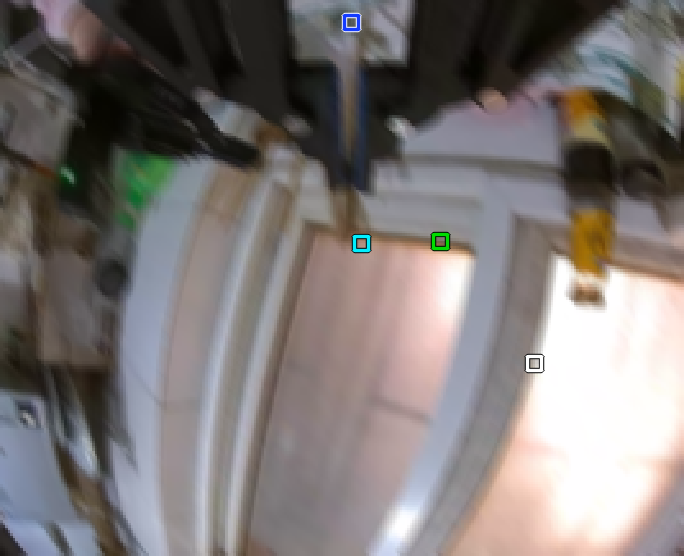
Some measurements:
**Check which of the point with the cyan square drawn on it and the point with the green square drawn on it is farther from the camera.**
point with the cyan square drawn on it

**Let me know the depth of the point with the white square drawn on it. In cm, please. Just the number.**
25.4

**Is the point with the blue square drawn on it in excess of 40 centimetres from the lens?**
no

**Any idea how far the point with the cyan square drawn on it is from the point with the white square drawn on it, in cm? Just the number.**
30.9

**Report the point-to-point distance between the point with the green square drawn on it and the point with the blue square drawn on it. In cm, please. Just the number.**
30.3

